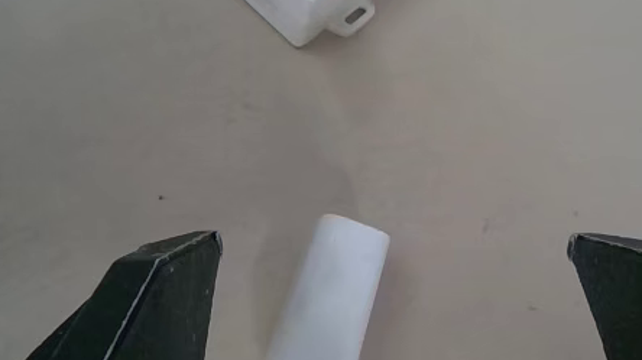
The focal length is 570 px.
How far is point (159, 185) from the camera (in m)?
0.194
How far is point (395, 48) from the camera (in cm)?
23.8
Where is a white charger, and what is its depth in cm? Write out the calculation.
Location: (315, 347)
Edges: (280, 315), (362, 341)
Apparent span = √((362 - 280)² + (341 - 315)²) = 86 px
Physical span ≈ 2.6 cm
Depth = focal length × physical span / apparent span = 570 × 2.6 / 86 = 17.2 cm
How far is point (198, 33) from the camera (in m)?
0.216
